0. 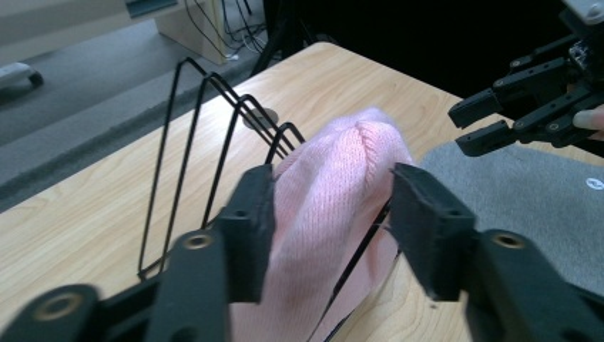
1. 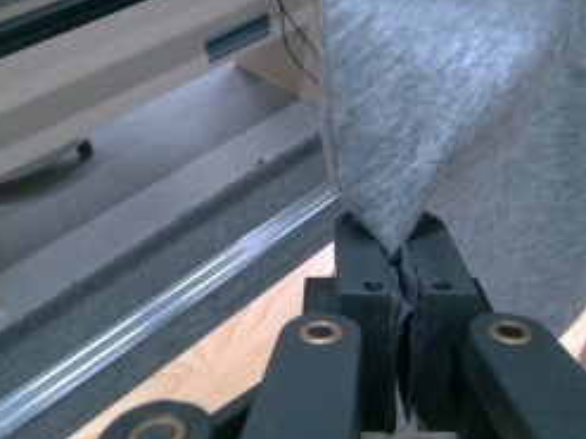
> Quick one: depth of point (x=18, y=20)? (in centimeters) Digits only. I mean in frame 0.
93.9
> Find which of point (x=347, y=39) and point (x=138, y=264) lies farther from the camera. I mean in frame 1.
point (x=138, y=264)
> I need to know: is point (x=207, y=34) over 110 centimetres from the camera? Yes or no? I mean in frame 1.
yes
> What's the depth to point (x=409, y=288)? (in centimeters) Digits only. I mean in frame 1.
8.6
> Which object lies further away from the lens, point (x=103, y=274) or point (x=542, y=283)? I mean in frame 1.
point (x=103, y=274)
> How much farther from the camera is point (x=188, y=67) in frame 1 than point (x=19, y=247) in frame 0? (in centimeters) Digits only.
109.7
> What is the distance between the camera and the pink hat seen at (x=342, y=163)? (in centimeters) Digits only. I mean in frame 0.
11.7
